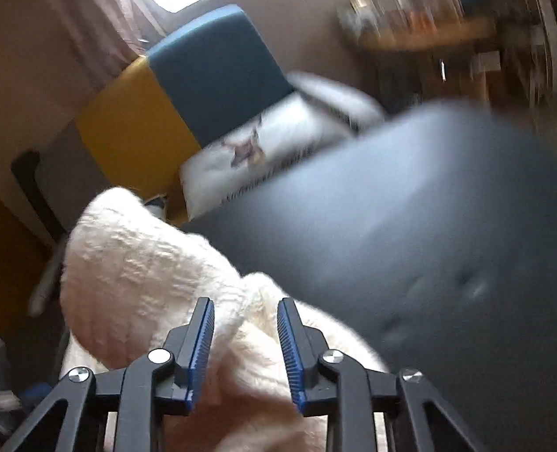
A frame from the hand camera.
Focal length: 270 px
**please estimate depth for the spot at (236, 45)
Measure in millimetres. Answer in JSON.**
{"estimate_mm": 726}

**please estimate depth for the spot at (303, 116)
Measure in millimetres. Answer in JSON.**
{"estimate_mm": 684}

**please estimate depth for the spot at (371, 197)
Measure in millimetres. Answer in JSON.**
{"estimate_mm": 296}

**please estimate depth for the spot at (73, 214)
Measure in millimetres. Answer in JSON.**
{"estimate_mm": 913}

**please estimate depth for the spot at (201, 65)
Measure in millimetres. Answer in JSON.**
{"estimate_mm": 737}

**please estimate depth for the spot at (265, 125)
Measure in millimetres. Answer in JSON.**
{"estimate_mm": 710}

